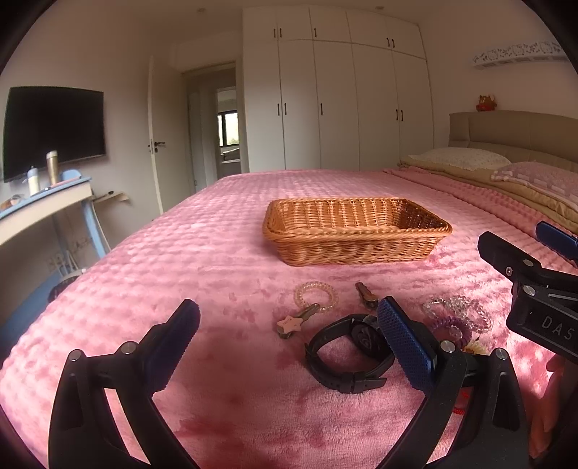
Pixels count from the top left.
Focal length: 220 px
**Question:** How much is the distance from the pink blanket at x=202, y=252 to the point at x=288, y=310 (millimeters)?
**Answer:** 207

**Question:** Depth to the point at x=280, y=104, please. Measure in millimeters.
**Answer:** 1877

**Question:** At which pixel can you see a black watch, and how far away, in millimeters?
**Answer:** x=348, y=352, 171 millimetres

